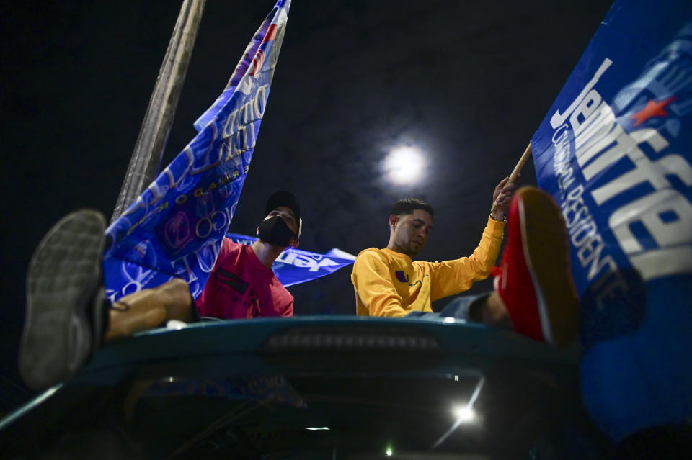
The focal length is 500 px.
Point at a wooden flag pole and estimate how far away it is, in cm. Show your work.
Position in the image: (516, 170)
Edge pixels: (490, 213), (530, 144)
Span in pixels = √((530 − 490)² + (213 − 144)²) = 80 px
Physical span ≈ 33.8 cm
Distance = focal length × physical span ÷ span in pixels = 500 × 33.8 ÷ 80 = 211.2 cm
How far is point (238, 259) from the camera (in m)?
2.449
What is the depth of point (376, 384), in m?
1.194
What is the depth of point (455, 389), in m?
1.163
